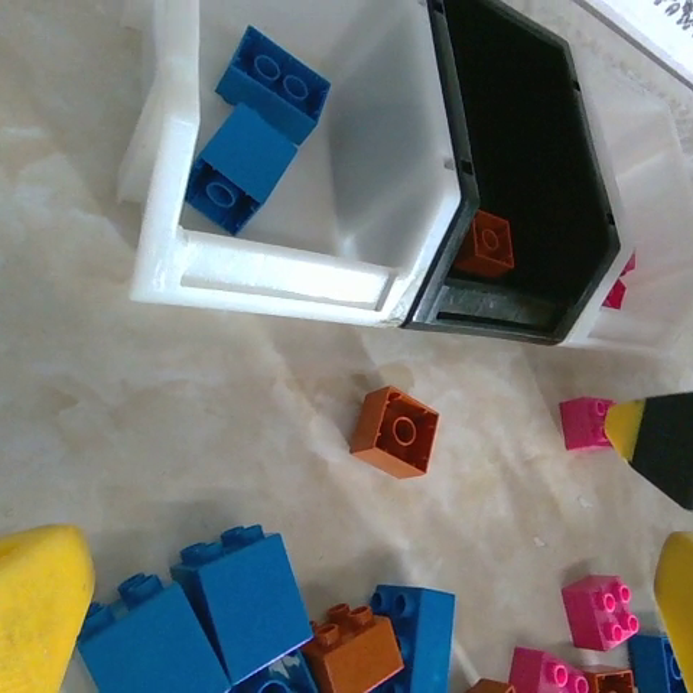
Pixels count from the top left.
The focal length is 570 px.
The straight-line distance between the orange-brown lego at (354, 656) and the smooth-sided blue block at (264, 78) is 251mm.
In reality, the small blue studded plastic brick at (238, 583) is 34mm wide.
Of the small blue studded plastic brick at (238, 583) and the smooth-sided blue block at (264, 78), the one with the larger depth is the smooth-sided blue block.
